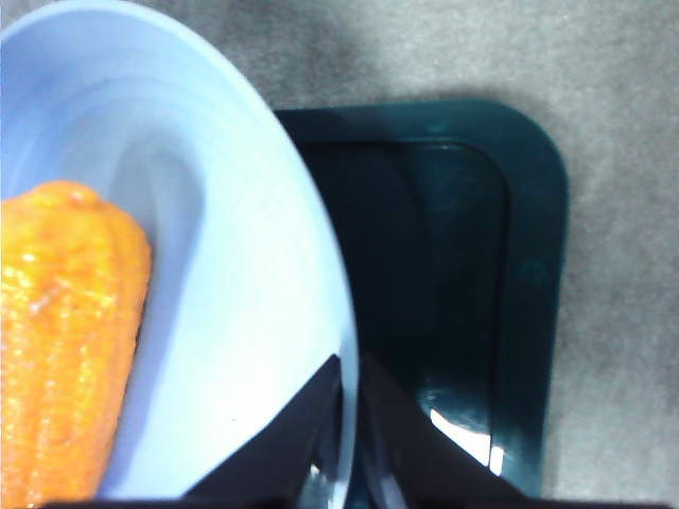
Which is closer: the spot at (591, 180), the spot at (121, 60)?
Closer: the spot at (591, 180)
nearer the camera? the spot at (578, 83) or the spot at (20, 150)
The nearer one is the spot at (578, 83).
Need to know if the spot at (663, 205) is further from the camera than the spot at (160, 395).
Nope.
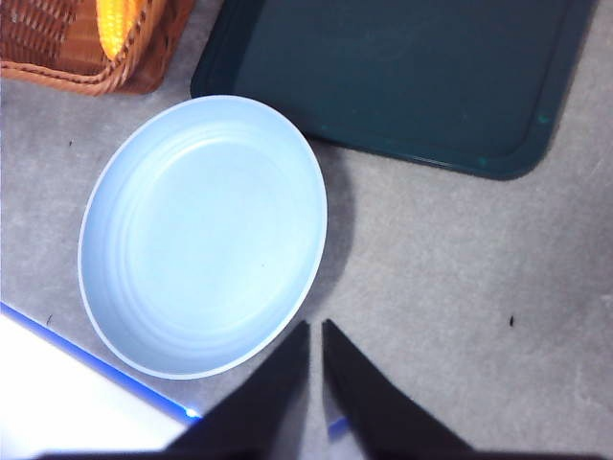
Which is closer: the spot at (400, 118), the spot at (34, 126)?
Closer: the spot at (400, 118)
nearer the camera? the spot at (540, 47) or the spot at (65, 420)
The nearer one is the spot at (540, 47).
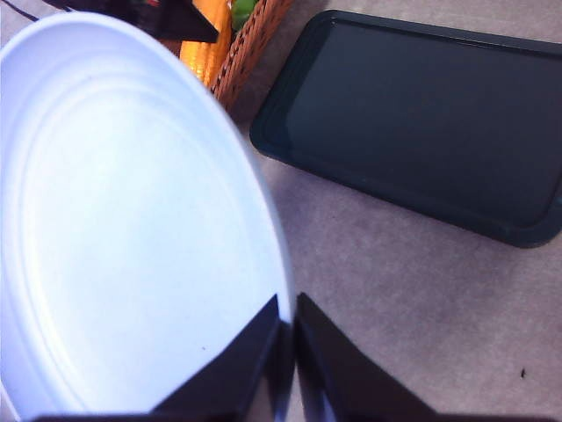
Which is closer: the spot at (378, 211), the spot at (451, 314)?
Closer: the spot at (451, 314)
nearer the camera? the spot at (190, 327) or the spot at (540, 52)
The nearer one is the spot at (190, 327).
